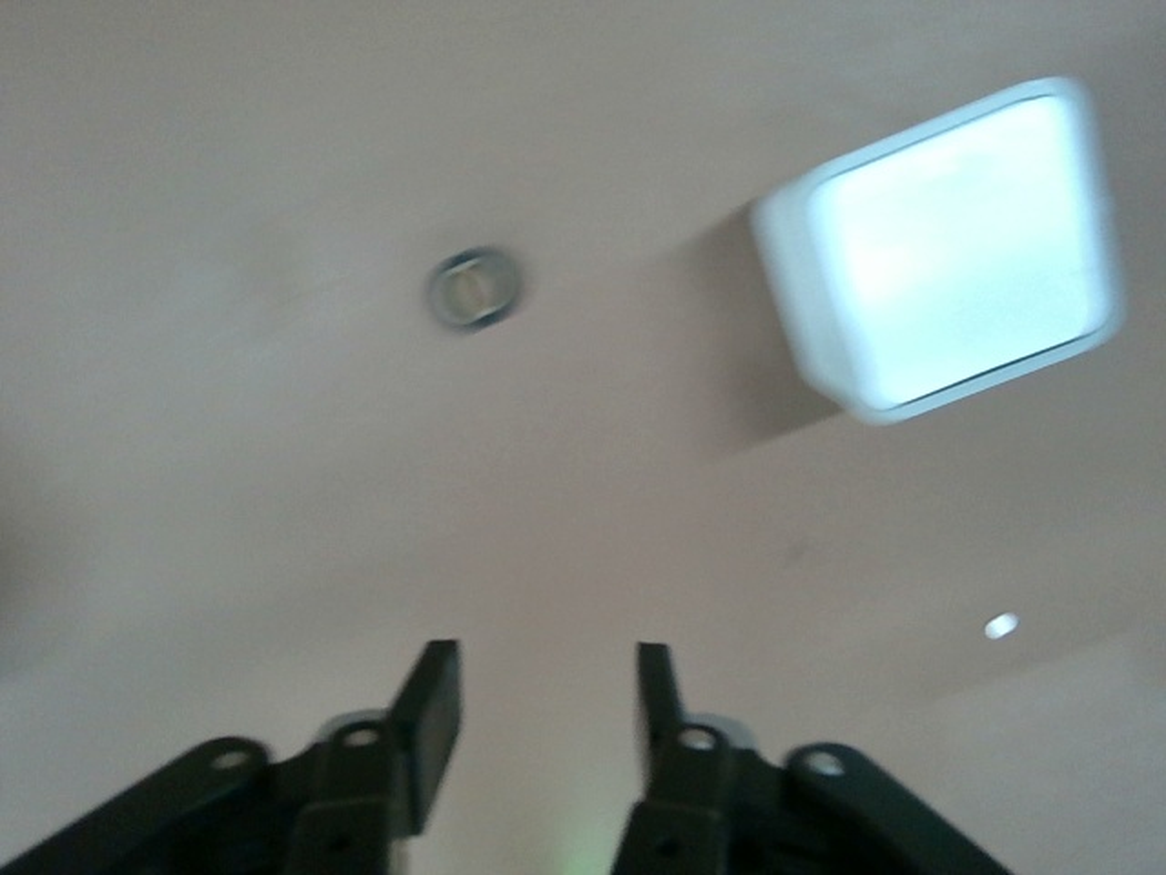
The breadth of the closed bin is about 15.0 centimetres.
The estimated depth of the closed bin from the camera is 37.5 centimetres.
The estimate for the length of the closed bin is 23.6 centimetres.
